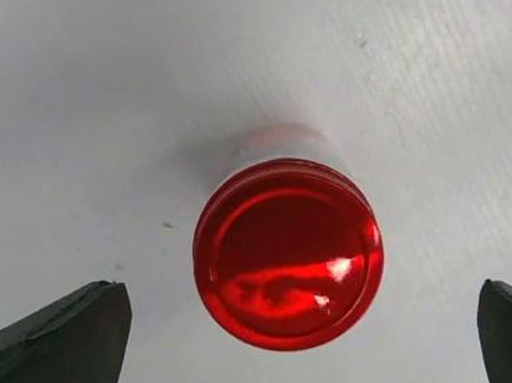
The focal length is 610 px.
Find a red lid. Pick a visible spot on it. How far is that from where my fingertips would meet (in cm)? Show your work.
Where the fingertips would meet: pixel (300, 295), depth ≈ 14.9 cm
Red lid: pixel (288, 256), depth ≈ 20.0 cm
Forward = object depth − fingertip depth = 20.0 − 14.9 = 5.1 cm
Right of the fingertips ≈ -0.5 cm
Down from the fingertips ≈ -0.6 cm
Distance = √(forward² + right² + down²) = √(5.1² + (-0.5)² + (-0.6)²) = 5.2 cm
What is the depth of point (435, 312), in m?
0.339
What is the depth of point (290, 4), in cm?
29.6
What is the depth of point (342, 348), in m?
0.344
